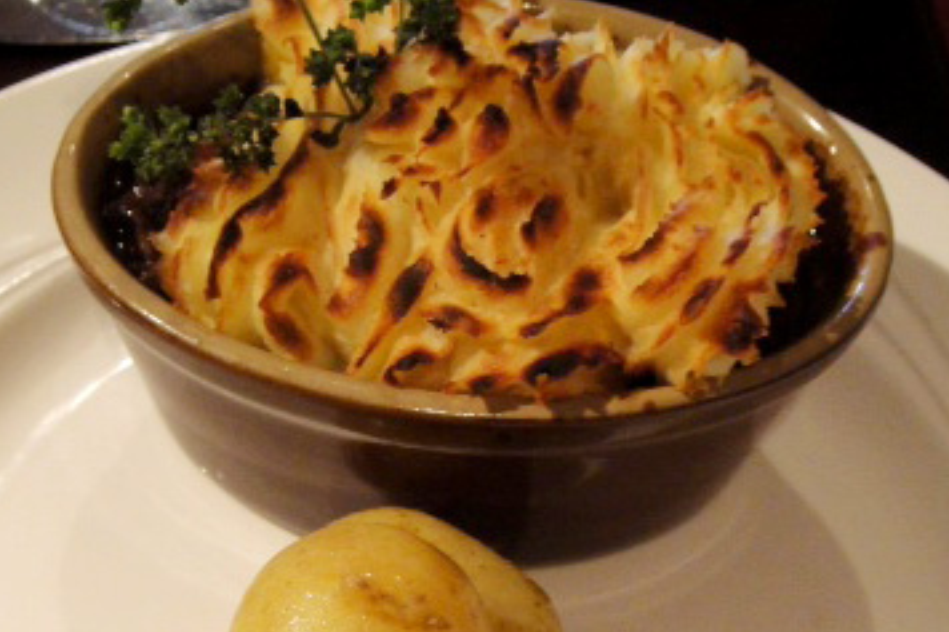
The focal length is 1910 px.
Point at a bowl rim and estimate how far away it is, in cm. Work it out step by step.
Position in the image: (443, 404)
Edge pixels: (67, 244), (883, 276)
Size in the image = √((883 − 67)² + (276 − 244)²) = 817 px
Actual size ≈ 14.4 cm
Distance = focal length × actual size ÷ size in the image = 1910 × 14.4 ÷ 817 = 33.7 cm
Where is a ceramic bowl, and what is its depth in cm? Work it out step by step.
Position in the image: (454, 438)
Edge pixels: (86, 278), (790, 398)
Size in the image = √((790 − 86)² + (398 − 278)²) = 714 px
Actual size ≈ 12.8 cm
Distance = focal length × actual size ÷ size in the image = 1910 × 12.8 ÷ 714 = 34.2 cm
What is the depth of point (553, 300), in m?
0.328
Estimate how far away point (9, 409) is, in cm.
40.0
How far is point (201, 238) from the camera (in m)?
0.348
